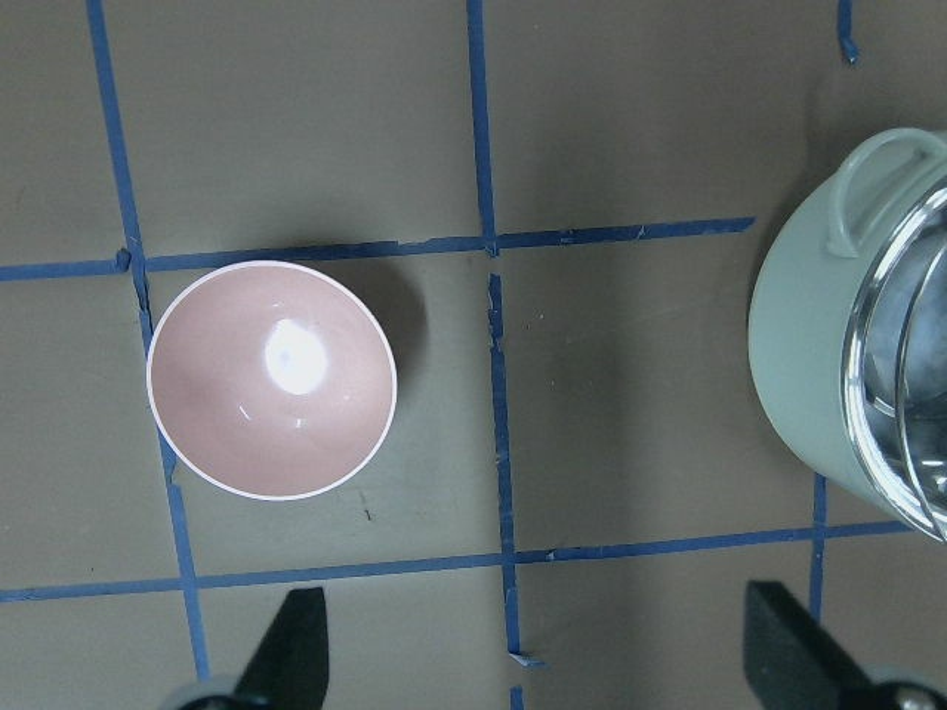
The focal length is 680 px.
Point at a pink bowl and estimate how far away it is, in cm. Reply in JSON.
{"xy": [274, 380], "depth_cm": 47.0}
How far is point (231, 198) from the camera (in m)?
0.453
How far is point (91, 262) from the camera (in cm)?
45.7
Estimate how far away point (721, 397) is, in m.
0.495
